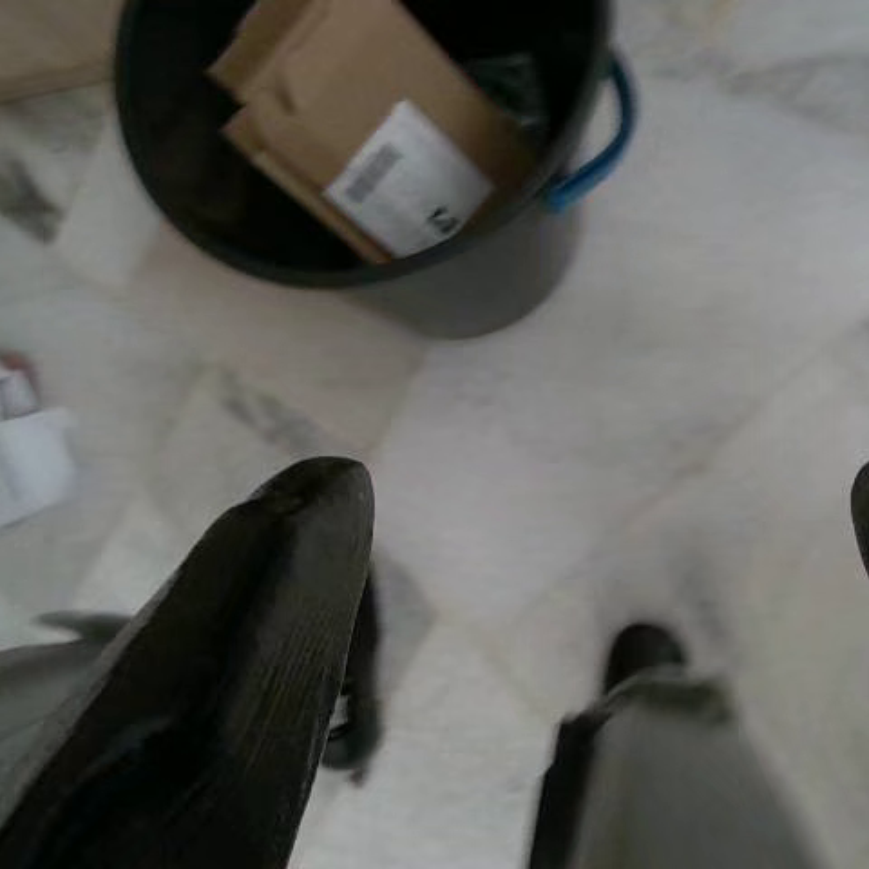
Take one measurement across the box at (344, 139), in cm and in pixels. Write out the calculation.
True span: about 15.0 cm
Edge pixels: (290, 194), (438, 46)
Span in pixels = sqrt((438 - 290)^2 + (194 - 46)^2) = 209 px
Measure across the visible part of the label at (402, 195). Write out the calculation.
True span: about 9.4 cm
Edge pixels: (368, 234), (451, 141)
Span in pixels = sqrt((451 - 368)^2 + (234 - 141)^2) = 125 px
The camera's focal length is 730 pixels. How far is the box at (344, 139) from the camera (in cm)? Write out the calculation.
Depth = focal length * true span / span in pixels = 730 * 15.0 / 209 = 52.4 cm
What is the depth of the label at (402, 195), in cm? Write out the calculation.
Depth = focal length * true span / span in pixels = 730 * 9.4 / 125 = 54.9 cm
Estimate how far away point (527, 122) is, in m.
0.552
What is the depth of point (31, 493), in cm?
71.2
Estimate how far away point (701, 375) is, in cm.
62.5
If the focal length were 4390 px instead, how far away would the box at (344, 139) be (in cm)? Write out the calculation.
Depth = focal length * true span / span in pixels = 4390 * 15.0 / 209 = 315.1 cm
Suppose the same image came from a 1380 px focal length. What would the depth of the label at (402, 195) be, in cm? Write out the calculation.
Depth = focal length * true span / span in pixels = 1380 * 9.4 / 125 = 103.8 cm
